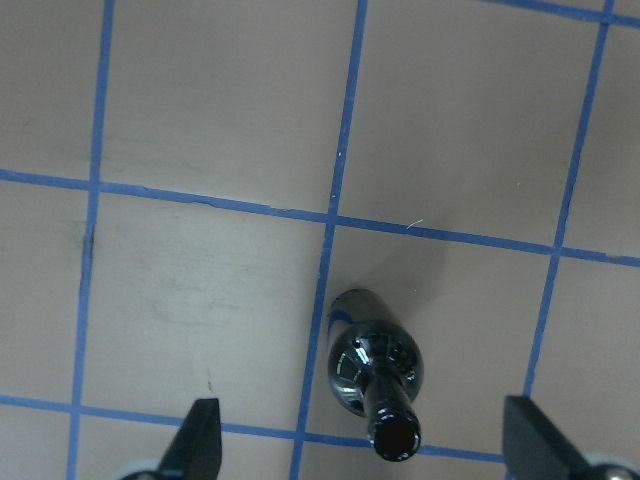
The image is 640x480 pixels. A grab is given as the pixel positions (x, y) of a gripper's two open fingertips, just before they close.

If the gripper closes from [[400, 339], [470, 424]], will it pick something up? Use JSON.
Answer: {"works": false, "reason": "misses"}

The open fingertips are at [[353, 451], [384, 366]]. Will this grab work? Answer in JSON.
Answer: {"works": true}

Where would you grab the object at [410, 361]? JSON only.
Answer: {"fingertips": [[351, 451], [438, 392]]}

